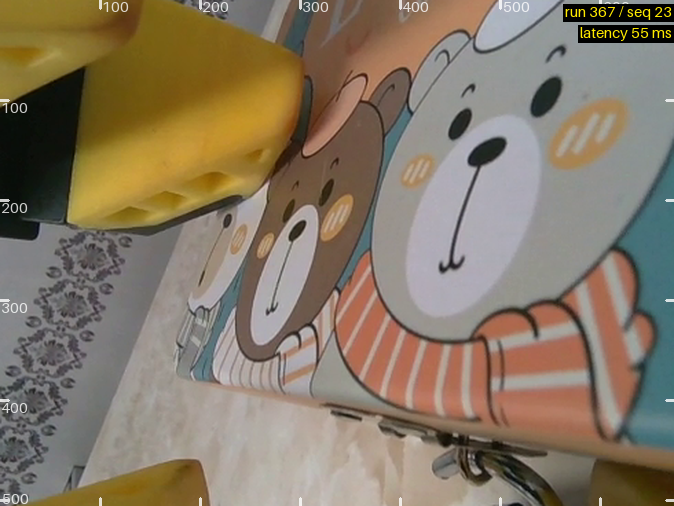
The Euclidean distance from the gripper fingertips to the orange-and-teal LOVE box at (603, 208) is 67 millimeters.
